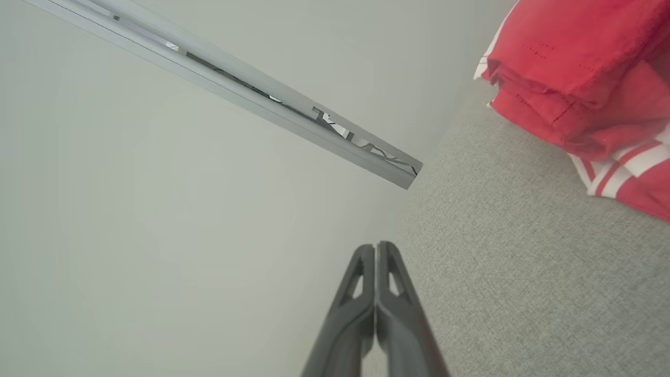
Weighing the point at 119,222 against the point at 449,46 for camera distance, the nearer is the point at 449,46.
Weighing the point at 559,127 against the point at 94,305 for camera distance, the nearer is the point at 559,127.
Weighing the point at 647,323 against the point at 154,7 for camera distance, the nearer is the point at 647,323.
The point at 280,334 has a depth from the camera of 89.4cm.
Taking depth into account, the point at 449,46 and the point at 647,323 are 62.5cm apart.
